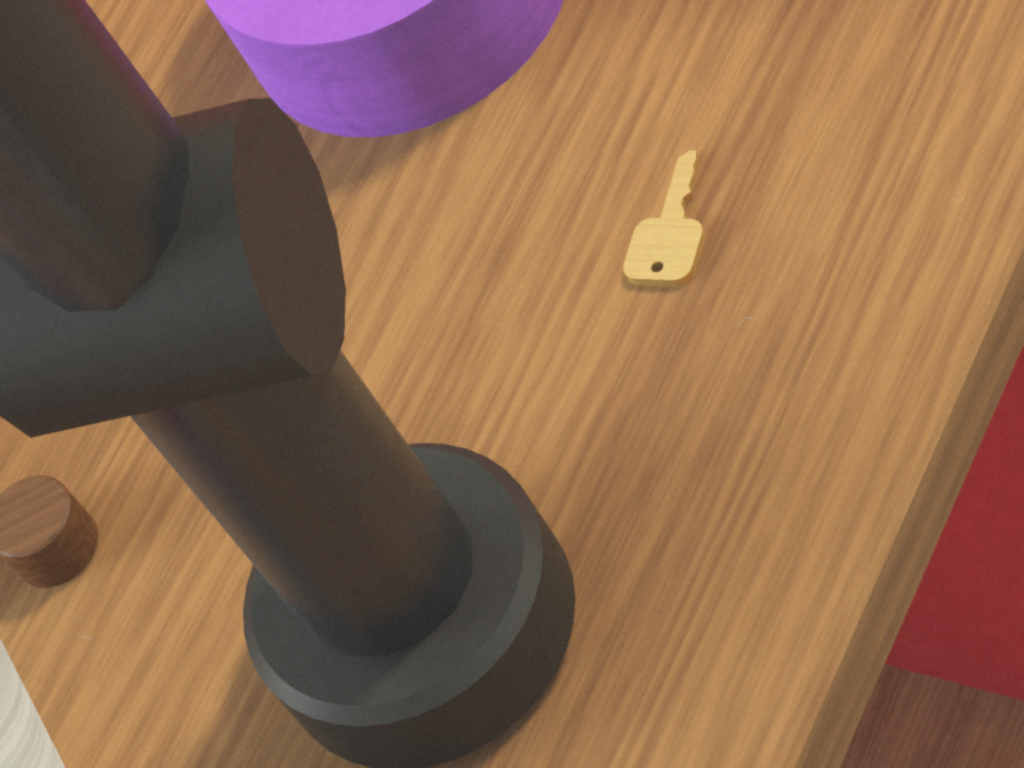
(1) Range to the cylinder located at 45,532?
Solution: Around 96.7 cm.
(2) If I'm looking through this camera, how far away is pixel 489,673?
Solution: 87.4 cm, roughly.
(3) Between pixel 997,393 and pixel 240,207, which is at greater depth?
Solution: Probably pixel 997,393.
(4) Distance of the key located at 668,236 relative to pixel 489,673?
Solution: approx 16.1 cm
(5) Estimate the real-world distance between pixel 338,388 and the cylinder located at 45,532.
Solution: About 18.5 cm.
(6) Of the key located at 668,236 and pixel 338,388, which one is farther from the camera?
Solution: The more distant is the key located at 668,236.
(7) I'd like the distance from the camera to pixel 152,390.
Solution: 76.5 cm.
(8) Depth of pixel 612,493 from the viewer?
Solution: It's about 92.9 cm away.
